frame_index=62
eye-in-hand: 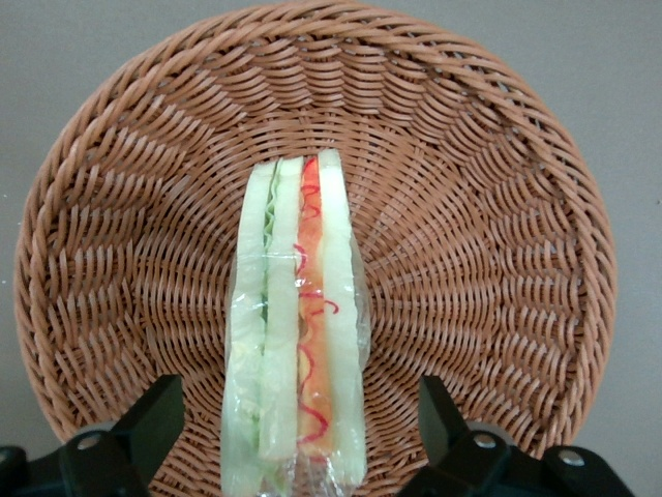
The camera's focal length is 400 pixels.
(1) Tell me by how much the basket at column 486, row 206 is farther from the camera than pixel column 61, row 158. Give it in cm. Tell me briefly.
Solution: Looks like 4.5 centimeters.
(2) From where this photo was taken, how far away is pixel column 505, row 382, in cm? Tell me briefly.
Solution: It's 23.2 centimeters away.
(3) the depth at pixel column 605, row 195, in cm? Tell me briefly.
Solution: I'd say 24.3 centimeters.
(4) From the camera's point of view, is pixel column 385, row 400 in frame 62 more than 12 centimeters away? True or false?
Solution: true
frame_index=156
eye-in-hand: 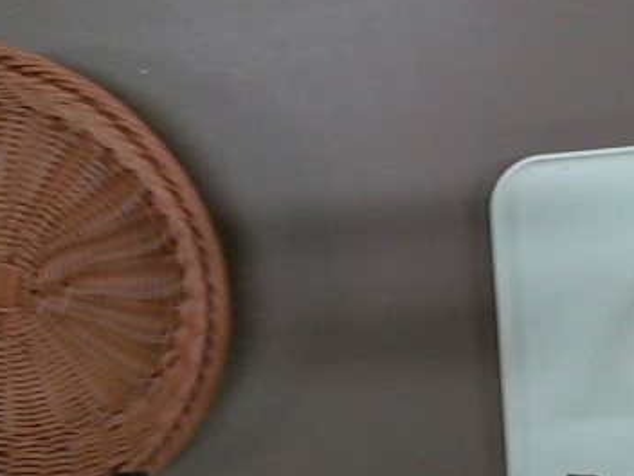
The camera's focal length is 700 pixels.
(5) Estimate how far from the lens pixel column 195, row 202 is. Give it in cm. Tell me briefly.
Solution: It's roughly 40.2 centimeters from the lens.
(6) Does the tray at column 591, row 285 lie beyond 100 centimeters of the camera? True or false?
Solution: false
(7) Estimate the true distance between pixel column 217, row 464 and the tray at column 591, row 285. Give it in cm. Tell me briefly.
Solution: That's roughly 28.9 centimeters.
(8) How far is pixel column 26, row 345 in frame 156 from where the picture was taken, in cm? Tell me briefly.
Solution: About 47.6 centimeters from the camera.
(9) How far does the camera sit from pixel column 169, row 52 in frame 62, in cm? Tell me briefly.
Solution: Looks like 17.1 centimeters.
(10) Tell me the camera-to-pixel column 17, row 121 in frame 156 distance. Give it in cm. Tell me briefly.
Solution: The camera is 44.5 centimeters from pixel column 17, row 121 in frame 156.
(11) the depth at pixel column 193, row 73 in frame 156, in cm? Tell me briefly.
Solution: I'd say 44.6 centimeters.
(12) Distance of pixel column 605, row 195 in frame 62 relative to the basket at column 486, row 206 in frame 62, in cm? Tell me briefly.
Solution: Roughly 8.1 centimeters.
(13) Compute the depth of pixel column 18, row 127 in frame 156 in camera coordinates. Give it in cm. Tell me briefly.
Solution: 44.6 centimeters, roughly.
